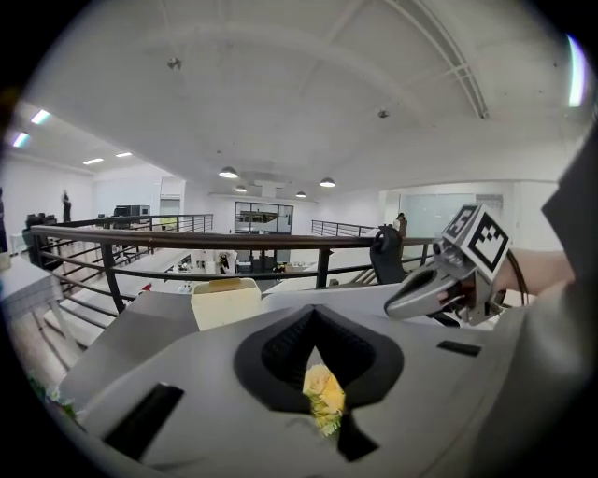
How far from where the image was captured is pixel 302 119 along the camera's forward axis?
101.08 inches

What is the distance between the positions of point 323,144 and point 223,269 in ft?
23.953

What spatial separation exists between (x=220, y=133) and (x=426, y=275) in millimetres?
4374

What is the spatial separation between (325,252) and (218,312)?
24.35 inches

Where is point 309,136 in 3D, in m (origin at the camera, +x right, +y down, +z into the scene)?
(0.065, -2.570, 3.185)

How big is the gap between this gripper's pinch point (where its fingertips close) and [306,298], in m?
0.152

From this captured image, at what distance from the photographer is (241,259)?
24.618ft

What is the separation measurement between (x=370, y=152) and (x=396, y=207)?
6.508ft

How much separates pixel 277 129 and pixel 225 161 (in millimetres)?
2468

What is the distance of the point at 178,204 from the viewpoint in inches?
147.87

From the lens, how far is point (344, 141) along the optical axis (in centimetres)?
322.3

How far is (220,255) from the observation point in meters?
6.824

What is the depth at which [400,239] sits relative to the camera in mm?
867

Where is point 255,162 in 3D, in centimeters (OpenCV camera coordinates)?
(-183.4, -261.8, 451.2)

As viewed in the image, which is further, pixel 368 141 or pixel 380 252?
pixel 368 141

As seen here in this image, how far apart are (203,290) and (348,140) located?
13.401ft

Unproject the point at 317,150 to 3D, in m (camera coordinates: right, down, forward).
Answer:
(0.295, -2.533, 3.782)

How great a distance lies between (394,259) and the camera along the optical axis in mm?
813

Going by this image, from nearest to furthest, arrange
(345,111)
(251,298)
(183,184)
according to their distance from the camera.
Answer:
(251,298)
(345,111)
(183,184)

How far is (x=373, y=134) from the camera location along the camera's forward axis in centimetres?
276.9

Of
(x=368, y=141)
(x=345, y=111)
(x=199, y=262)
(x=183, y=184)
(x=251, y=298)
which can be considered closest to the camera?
(x=251, y=298)

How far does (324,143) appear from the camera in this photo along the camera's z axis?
11.178 ft

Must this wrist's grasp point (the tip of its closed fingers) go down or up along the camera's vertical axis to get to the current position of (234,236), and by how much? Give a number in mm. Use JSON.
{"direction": "up", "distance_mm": 52}

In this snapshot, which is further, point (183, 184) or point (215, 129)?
point (183, 184)

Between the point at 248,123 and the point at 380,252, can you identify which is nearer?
the point at 380,252

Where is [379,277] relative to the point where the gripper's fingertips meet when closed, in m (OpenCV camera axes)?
(0.387, 0.173, 0.593)

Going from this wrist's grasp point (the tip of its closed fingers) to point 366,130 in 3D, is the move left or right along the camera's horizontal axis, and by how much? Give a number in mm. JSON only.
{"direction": "right", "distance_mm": 1366}
